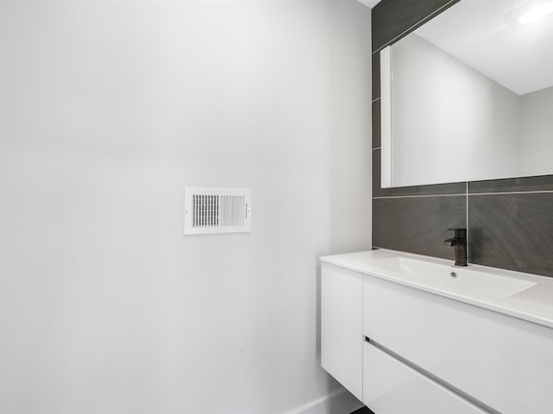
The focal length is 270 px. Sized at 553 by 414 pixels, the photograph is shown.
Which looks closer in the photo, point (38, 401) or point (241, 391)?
point (38, 401)

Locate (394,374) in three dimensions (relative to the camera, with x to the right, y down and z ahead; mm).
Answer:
(414, 588, 923)

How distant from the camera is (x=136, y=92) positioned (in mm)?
966

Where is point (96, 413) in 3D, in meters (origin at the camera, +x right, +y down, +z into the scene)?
(-0.61, 0.71, 0.91)

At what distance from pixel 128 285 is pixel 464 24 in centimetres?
170

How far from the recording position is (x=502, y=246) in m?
1.00

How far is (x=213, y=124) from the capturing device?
1094mm

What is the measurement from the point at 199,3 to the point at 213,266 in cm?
106

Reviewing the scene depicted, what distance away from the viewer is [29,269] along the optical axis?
2.72ft

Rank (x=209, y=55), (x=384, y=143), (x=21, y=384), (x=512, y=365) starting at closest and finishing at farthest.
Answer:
1. (x=512, y=365)
2. (x=21, y=384)
3. (x=209, y=55)
4. (x=384, y=143)

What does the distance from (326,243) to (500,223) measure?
711 mm

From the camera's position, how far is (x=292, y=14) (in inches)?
50.1

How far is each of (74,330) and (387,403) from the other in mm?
1111

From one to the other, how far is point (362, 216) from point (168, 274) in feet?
3.44

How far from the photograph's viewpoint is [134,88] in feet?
3.16

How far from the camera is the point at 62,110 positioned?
0.87 metres

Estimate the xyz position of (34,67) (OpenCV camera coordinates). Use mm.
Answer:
(-755, -437, 835)

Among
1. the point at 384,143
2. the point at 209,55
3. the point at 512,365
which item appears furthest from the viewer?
the point at 384,143

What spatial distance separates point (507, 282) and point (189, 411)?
4.21ft

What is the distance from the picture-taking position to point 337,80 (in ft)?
4.62

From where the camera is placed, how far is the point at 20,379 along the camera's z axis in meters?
0.83

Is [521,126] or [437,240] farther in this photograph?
[437,240]

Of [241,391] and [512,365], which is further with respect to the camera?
[241,391]
